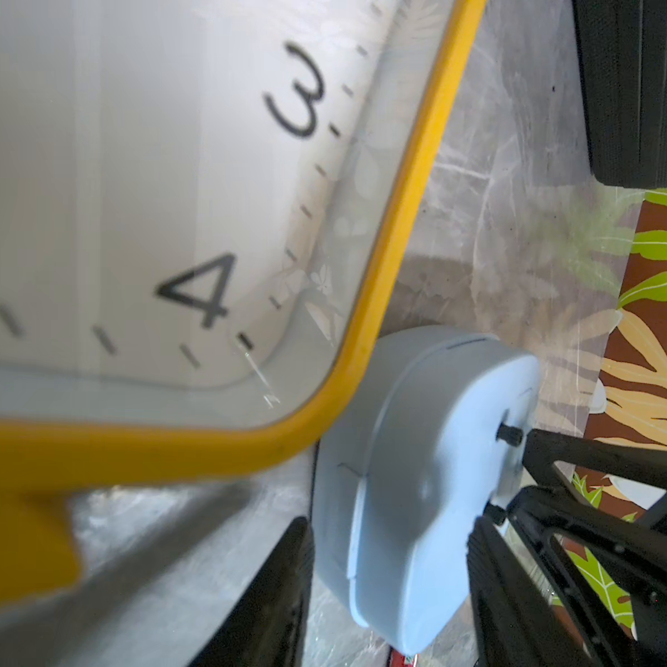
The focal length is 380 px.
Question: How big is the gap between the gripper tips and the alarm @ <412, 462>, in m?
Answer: 0.020

